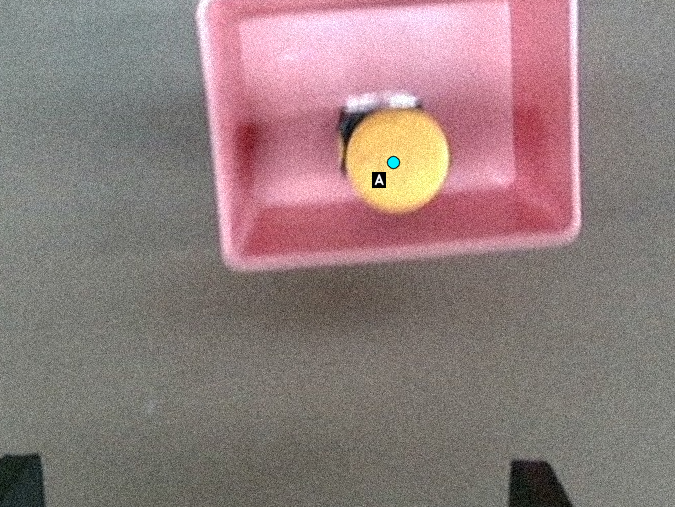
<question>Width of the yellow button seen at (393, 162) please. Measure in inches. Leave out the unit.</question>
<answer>1.5</answer>
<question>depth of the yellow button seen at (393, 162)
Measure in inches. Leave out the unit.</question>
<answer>11.7</answer>
